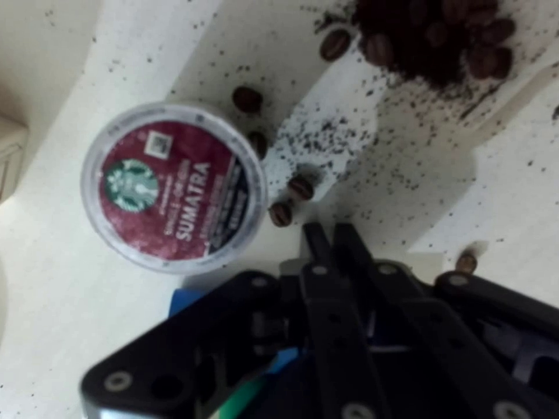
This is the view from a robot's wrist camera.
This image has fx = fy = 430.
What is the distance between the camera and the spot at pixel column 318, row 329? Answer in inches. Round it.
4 in.
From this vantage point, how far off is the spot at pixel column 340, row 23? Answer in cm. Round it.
That's 14 cm.
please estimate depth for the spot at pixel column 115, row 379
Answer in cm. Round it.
Close to 8 cm.
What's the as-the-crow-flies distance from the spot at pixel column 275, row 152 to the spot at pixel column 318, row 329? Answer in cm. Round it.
About 8 cm.
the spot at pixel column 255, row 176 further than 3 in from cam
yes
